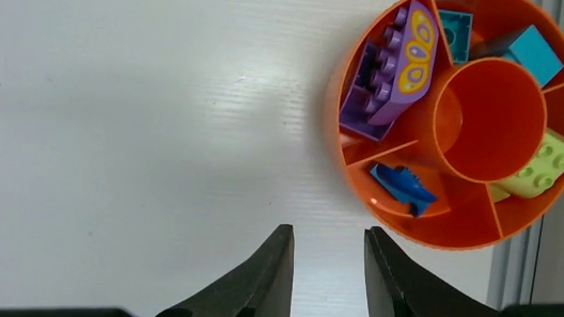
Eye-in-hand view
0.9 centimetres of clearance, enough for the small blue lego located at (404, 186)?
No
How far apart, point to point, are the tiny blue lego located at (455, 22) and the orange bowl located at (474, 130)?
7.3 centimetres
